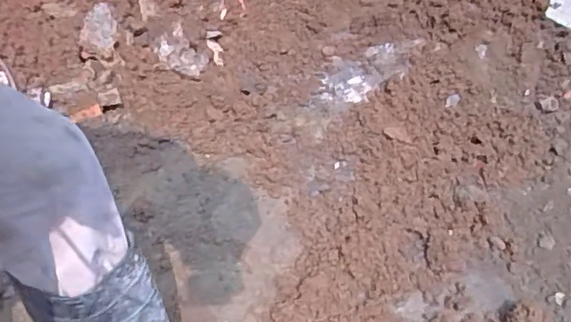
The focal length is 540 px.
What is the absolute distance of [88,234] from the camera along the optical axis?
1.935 ft

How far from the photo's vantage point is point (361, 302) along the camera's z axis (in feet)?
3.33

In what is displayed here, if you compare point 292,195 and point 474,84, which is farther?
point 474,84

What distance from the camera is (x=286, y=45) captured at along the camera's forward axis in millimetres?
1425

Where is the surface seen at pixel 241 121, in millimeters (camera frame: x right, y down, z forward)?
(-100, -90, 1265)

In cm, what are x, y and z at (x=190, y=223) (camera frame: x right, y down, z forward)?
(-19.1, 12.6, 110.7)

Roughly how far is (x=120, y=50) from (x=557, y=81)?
42.10 inches

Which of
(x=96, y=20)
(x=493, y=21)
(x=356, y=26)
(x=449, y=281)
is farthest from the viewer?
(x=356, y=26)

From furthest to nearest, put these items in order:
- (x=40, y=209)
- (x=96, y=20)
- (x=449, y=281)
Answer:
(x=96, y=20) → (x=449, y=281) → (x=40, y=209)

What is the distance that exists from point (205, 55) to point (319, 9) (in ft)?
1.33

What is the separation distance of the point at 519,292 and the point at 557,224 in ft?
0.70

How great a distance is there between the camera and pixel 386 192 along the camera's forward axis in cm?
120.4

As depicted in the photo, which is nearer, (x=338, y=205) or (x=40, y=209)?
(x=40, y=209)

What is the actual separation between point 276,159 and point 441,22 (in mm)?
592

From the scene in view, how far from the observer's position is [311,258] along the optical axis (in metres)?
1.06

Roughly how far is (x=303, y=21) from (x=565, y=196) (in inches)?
31.78

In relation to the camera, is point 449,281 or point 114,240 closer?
point 114,240

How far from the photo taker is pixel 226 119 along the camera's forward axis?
4.164 feet

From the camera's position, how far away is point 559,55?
4.368ft

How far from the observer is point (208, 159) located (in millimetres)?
1190

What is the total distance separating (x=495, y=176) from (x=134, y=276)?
3.037 feet

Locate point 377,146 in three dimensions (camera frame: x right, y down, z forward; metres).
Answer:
(0.219, -0.035, 1.283)

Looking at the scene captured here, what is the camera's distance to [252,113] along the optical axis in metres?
1.29
